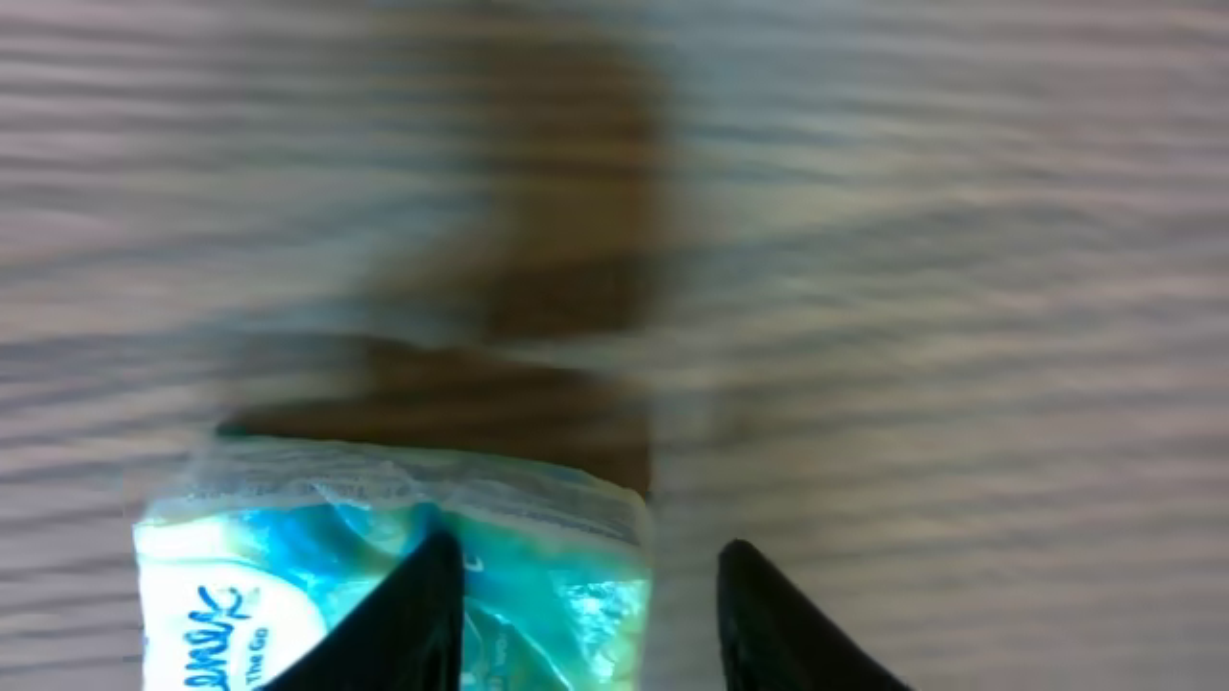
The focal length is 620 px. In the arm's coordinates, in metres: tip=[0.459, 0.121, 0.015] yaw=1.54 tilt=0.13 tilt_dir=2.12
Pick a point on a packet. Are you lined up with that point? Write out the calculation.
Packet: at (292, 517)
Spot straight below the gripper: (607, 571)
Gap right in the image ≈ -0.045 m
Gap up in the image ≈ 0.012 m
Image right, in the arm's axes = (cos(yaw), sin(yaw)) = (cos(1.54), sin(1.54)) = (0.031, 1.000)
Image up, in the arm's axes = (-sin(yaw), cos(yaw)) = (-1.000, 0.031)
Move = gap right × image right + gap up × image up = -0.045 × (0.031, 1.000) + 0.012 × (-1.000, 0.031) = (-0.013, -0.045) m
Goal = tip + move = (0.459, 0.121) + (-0.013, -0.045) = (0.446, 0.076) m
Length of the move = √((-0.013)² + (-0.045)²) = 0.047 m
Lined up (within 0.02 m)? 0.047 ≥ 0.02, so no
